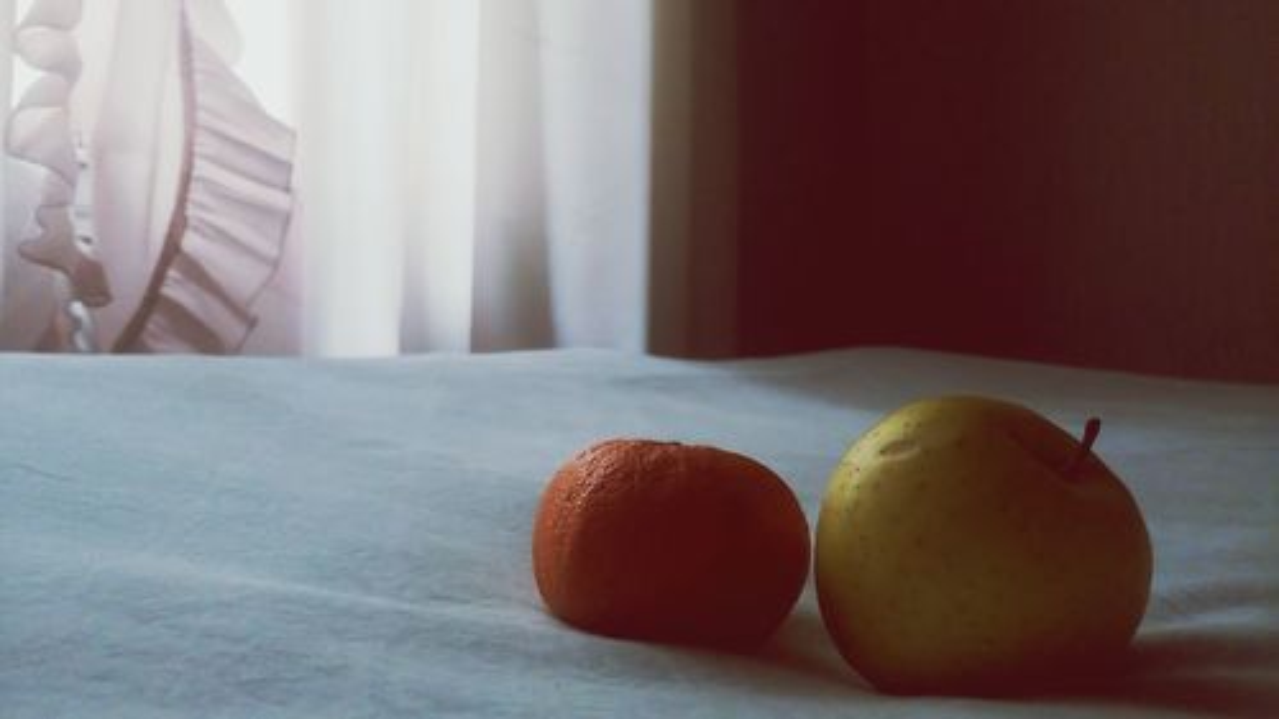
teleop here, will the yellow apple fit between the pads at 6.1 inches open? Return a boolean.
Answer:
true
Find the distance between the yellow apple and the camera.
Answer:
25.0 inches
